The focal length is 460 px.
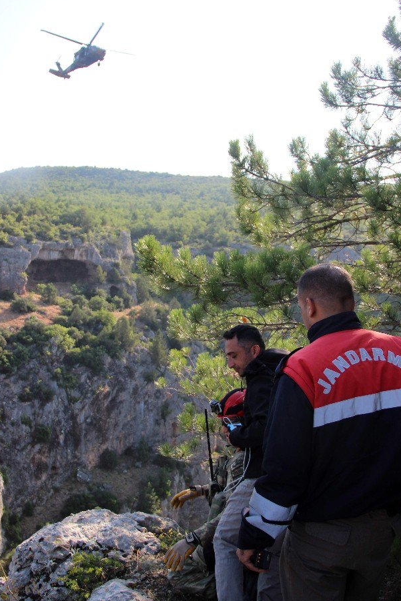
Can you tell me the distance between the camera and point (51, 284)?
1254 inches

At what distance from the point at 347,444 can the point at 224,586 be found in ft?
3.77

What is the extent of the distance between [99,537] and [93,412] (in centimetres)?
2386

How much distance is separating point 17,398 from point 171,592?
22.1m

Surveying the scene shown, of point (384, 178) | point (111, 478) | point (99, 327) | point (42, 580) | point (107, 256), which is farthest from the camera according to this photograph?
point (107, 256)

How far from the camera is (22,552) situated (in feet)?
10.7

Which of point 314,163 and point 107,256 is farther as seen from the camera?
point 107,256

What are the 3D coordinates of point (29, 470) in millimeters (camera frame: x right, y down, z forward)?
(-7937, 7891, 21511)

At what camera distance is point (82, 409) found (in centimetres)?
2547

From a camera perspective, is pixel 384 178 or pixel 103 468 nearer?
pixel 384 178

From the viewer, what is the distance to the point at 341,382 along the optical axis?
56.3 inches

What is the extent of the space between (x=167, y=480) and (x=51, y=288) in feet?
48.2

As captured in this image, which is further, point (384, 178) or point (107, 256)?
point (107, 256)

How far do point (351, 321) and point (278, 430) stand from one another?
0.47 meters

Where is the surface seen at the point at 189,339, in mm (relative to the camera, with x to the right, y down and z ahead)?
(-123, 422, 5004)

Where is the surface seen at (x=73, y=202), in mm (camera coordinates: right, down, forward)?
(-14247, -11008, 51803)

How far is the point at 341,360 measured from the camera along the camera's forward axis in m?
1.46

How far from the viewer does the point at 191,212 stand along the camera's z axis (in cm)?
5595

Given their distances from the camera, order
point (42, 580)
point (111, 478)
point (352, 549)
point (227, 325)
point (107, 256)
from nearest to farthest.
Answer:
point (352, 549) < point (42, 580) < point (227, 325) < point (111, 478) < point (107, 256)

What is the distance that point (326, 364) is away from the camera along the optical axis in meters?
1.45

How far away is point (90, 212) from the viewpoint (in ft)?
137

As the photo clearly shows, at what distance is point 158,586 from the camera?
286 centimetres

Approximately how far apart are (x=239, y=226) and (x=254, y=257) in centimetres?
94
